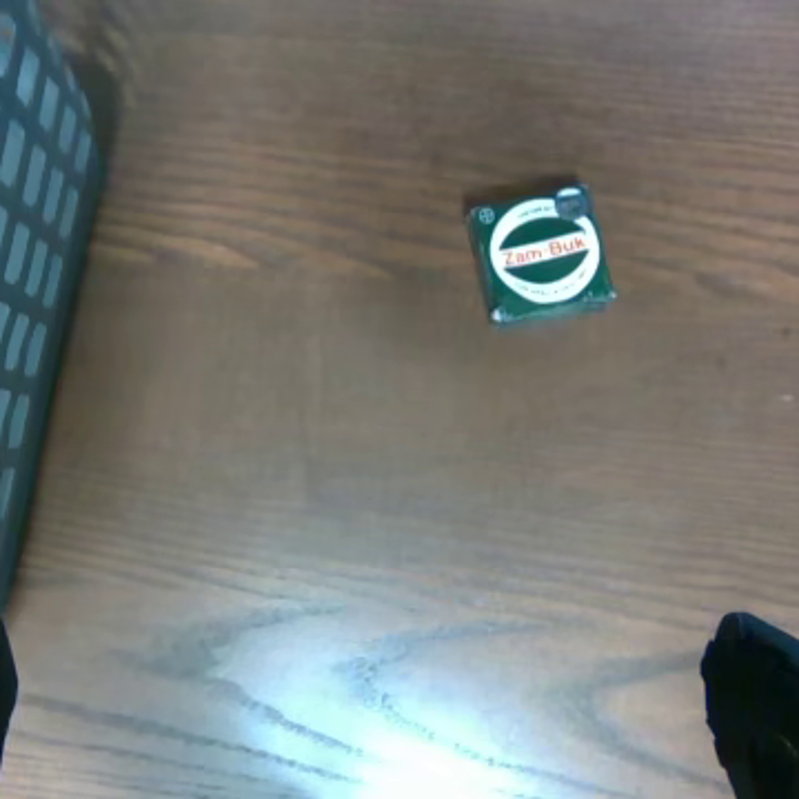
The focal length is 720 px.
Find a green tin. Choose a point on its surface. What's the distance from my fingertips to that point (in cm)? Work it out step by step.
Where the fingertips would meet: pixel (345, 656), depth ≈ 9.5 cm
Green tin: pixel (535, 236), depth ≈ 37.6 cm
Ahead = object depth - fingertip depth = 37.6 - 9.5 = 28.1 cm
Right of the fingertips ≈ 9.7 cm
Down from the fingertips ≈ -12.0 cm
Total distance = sqrt(ahead^2 + right^2 + down^2) = sqrt(28.1^2 + 9.7^2 + (-12.0)^2) = 32.1 cm
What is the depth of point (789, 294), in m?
0.387
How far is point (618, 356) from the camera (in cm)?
39.0
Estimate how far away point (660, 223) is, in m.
0.397
